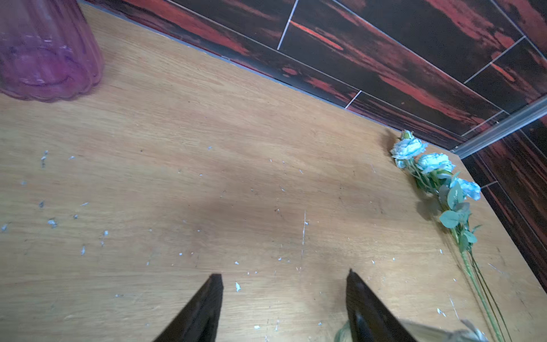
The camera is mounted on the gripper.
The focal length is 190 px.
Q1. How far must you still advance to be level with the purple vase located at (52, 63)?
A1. 14.6 cm

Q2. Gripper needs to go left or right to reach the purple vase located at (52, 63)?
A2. Left

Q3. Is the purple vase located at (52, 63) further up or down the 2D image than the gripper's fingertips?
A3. Up

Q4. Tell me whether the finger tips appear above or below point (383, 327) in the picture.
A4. Above

